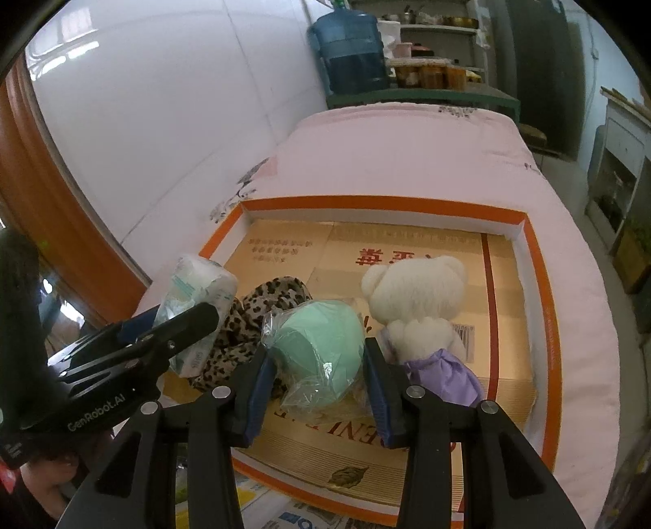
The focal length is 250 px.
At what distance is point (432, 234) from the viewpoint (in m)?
0.210

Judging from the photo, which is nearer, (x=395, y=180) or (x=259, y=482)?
(x=259, y=482)

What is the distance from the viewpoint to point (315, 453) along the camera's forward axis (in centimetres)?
12.5

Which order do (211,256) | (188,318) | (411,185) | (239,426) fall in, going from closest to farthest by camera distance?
(239,426) < (188,318) < (211,256) < (411,185)

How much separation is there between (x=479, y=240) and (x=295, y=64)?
79.9 centimetres

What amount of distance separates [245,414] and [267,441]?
91mm

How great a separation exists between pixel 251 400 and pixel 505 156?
0.452 meters

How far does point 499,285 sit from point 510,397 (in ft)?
0.290

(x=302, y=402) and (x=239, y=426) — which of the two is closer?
(x=239, y=426)

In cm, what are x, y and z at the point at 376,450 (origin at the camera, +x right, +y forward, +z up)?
(3.2, 11.9, -10.0)

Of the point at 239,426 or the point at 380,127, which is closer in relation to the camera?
the point at 239,426

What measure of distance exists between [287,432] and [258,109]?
23.73 inches

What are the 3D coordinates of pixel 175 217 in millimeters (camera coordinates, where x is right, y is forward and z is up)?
(-218, 322, 91)

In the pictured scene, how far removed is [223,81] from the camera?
1.147 feet

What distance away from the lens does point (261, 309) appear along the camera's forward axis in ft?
0.549

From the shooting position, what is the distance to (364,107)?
0.492 meters

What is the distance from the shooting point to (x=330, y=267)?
0.215 meters

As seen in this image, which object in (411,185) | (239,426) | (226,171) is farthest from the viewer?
(226,171)

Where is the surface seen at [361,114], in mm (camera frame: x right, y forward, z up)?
(92, 480, 373)

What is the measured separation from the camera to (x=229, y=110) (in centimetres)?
38.7

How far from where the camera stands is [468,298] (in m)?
0.162

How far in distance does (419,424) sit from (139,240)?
1.160 feet

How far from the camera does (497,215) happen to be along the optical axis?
175mm
